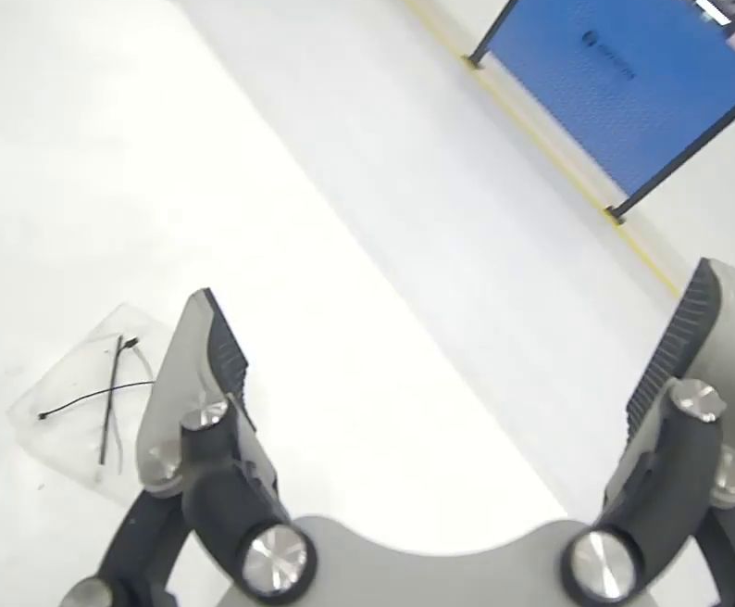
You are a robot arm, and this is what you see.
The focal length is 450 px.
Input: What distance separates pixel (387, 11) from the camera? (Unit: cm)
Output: 300.5 cm
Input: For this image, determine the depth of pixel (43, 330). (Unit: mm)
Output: 328 mm
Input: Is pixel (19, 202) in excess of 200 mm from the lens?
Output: Yes
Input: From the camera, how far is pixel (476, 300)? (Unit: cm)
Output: 172.7 cm
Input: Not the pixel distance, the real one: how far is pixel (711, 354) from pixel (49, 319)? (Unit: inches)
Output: 15.2 in
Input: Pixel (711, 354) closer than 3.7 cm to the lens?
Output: No
